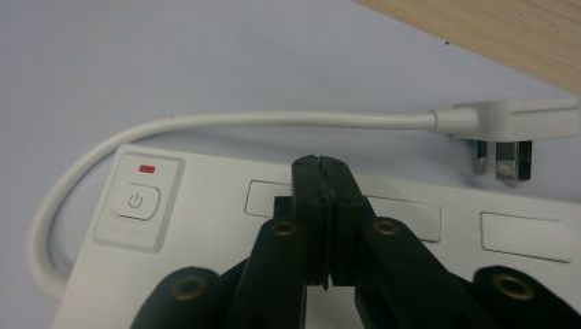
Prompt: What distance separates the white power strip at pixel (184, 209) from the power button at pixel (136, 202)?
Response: Approximately 0.019 meters.

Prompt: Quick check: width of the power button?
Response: Approximately 0.012 meters.

